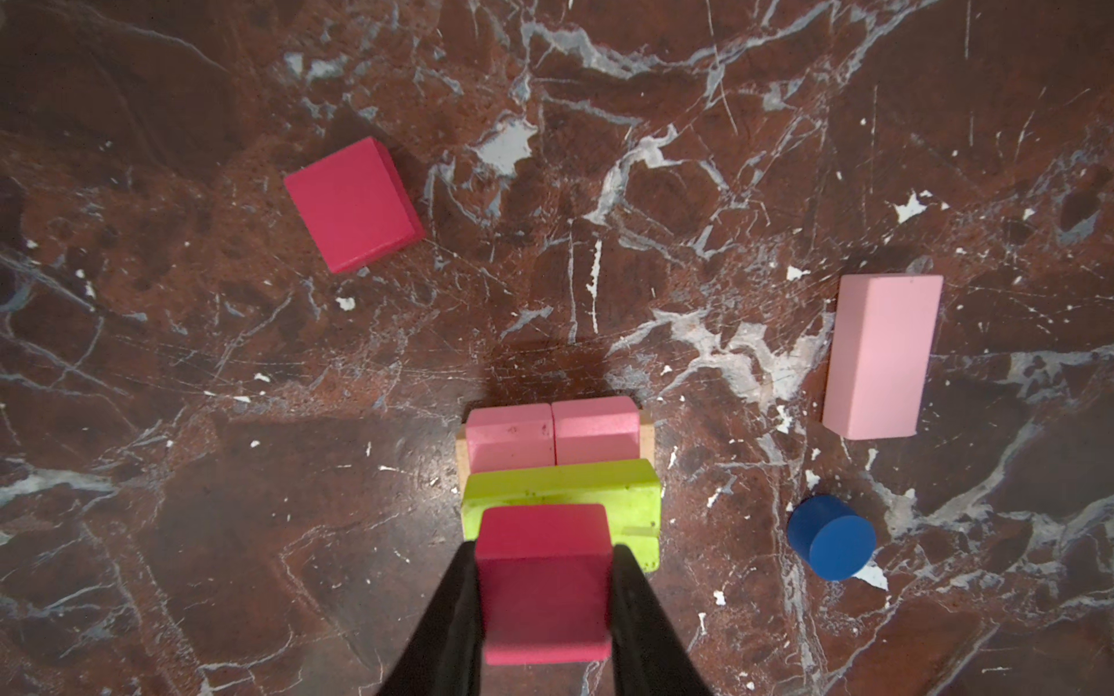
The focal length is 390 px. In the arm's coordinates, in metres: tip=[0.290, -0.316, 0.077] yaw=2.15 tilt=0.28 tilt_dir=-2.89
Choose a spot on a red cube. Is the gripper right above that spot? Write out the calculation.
Red cube: pixel (543, 596)
Going straight down, the gripper lands at: (551, 573)
Offset right in the image ≈ -0.003 m
Offset up in the image ≈ 0.002 m
Image right, in the arm's axes = (cos(yaw), sin(yaw)) = (cos(2.15), sin(2.15)) = (-0.547, 0.837)
Image up, in the arm's axes = (-sin(yaw), cos(yaw)) = (-0.837, -0.547)
Move = offset right × image right + offset up × image up = -0.003 × (-0.547, 0.837) + 0.002 × (-0.837, -0.547) = (0.000, -0.004) m
New position = tip + move = (0.290, -0.316) + (0.000, -0.004) = (0.290, -0.320) m
Distance to move = √(0.000² + (-0.004)²) = 0.004 m
Lined up (within 0.02 m)? 0.004 < 0.02, so yes
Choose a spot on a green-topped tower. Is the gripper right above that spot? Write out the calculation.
Green-topped tower: pixel (560, 488)
Going straight down, the gripper lands at: (551, 573)
Offset right in the image ≈ 0.006 m
Offset up in the image ≈ 0.006 m
Image right, in the arm's axes = (cos(yaw), sin(yaw)) = (cos(2.15), sin(2.15)) = (-0.547, 0.837)
Image up, in the arm's axes = (-sin(yaw), cos(yaw)) = (-0.837, -0.547)
Move = offset right × image right + offset up × image up = 0.006 × (-0.547, 0.837) + 0.006 × (-0.837, -0.547) = (-0.008, 0.002) m
New position = tip + move = (0.290, -0.316) + (-0.008, 0.002) = (0.282, -0.314) m
Distance to move = √((-0.008)² + 0.002²) = 0.008 m
Lined up (within 0.02 m)? 0.008 < 0.02, so yes
